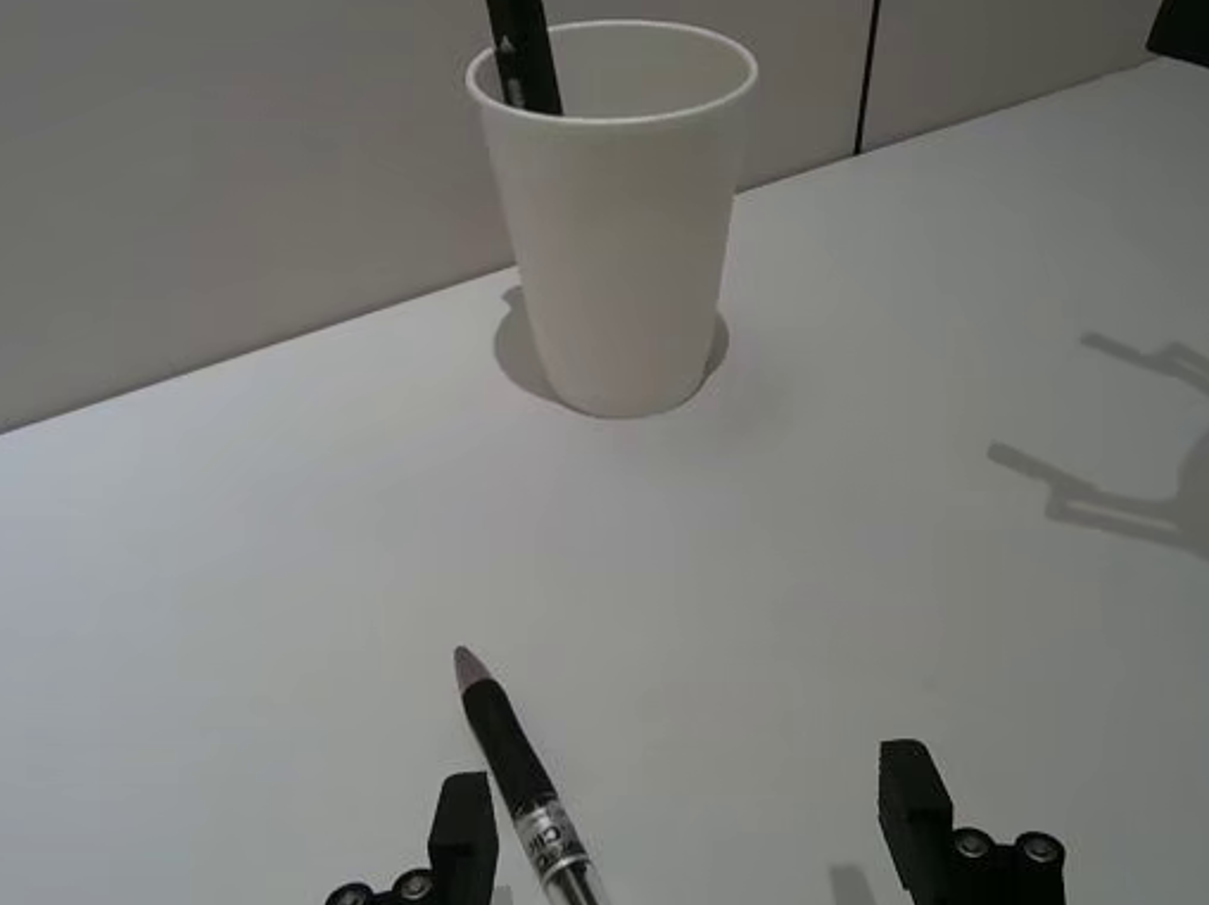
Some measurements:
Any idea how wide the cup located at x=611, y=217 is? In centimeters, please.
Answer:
The cup located at x=611, y=217 has a width of 7.4 centimeters.
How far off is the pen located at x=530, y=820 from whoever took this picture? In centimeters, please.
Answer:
The camera is separated from the pen located at x=530, y=820 by 22.3 centimeters.
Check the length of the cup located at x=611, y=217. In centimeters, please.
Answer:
The span of the cup located at x=611, y=217 along its longest direction is 12.8 centimeters.
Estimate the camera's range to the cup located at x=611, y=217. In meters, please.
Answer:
The distance between the lens and the cup located at x=611, y=217 is 0.276 meters.
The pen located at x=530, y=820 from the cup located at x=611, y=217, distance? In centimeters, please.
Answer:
The real-world distance between the pen located at x=530, y=820 and the cup located at x=611, y=217 is approximately 16.8 centimeters.
